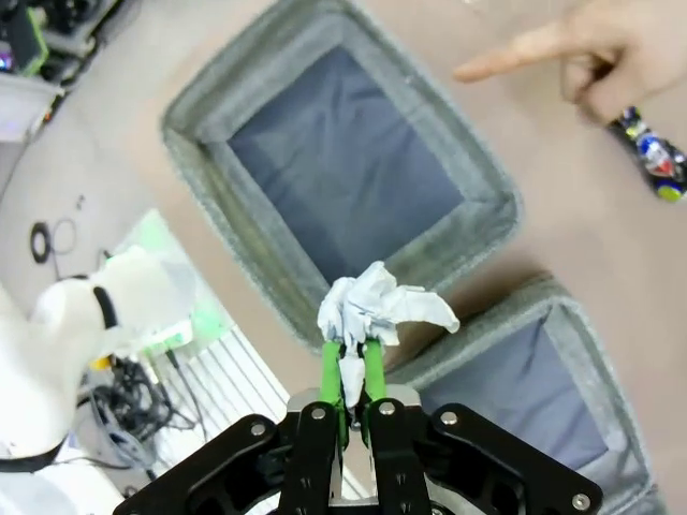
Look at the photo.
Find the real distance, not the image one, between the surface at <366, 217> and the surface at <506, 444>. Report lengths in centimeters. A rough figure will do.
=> 31 cm
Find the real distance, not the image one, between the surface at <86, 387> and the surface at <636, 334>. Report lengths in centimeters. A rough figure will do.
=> 96 cm
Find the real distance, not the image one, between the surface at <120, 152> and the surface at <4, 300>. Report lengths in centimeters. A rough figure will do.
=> 145 cm
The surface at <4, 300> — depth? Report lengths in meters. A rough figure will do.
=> 0.30 m
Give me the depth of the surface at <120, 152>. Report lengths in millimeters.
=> 1495 mm
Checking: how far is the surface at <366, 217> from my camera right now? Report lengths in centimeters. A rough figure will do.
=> 38 cm
